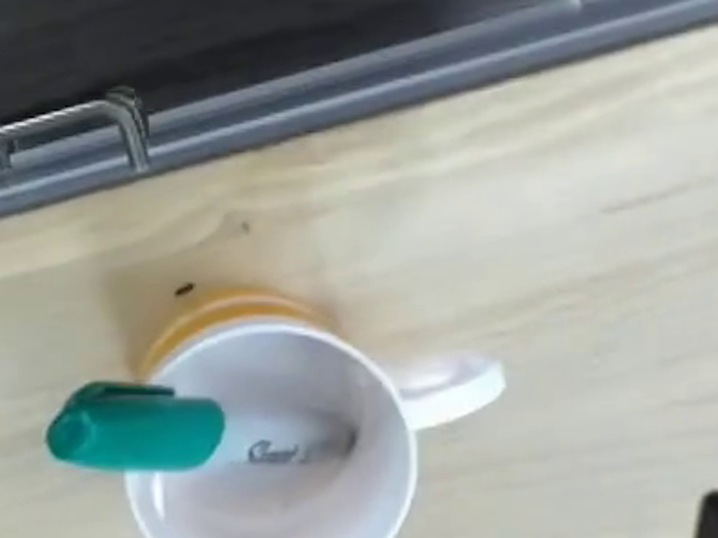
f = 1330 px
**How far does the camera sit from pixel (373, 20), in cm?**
About 128.8 centimeters from the camera.

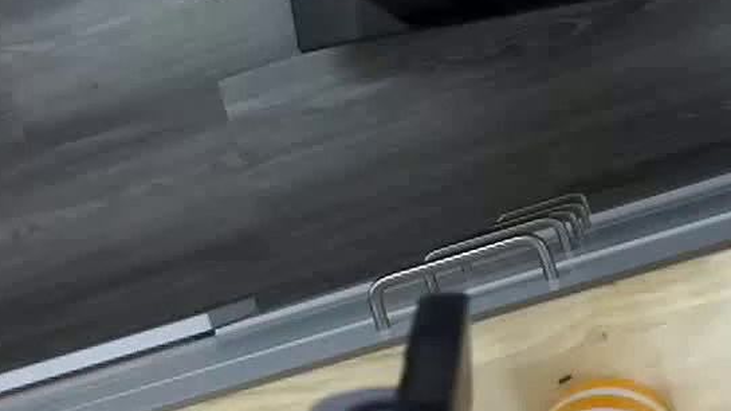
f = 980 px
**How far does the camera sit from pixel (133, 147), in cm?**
About 145.5 centimeters from the camera.

